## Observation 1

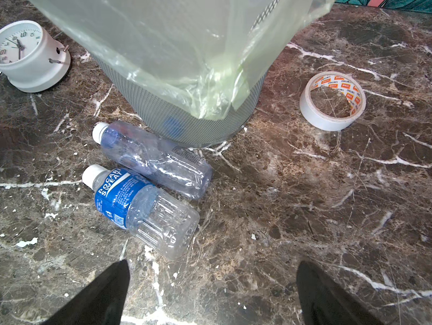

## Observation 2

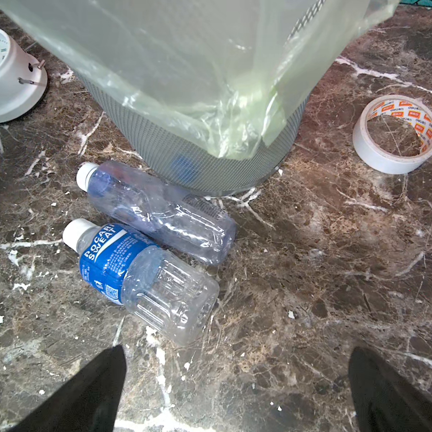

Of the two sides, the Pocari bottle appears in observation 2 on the left.
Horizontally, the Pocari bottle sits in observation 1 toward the left.
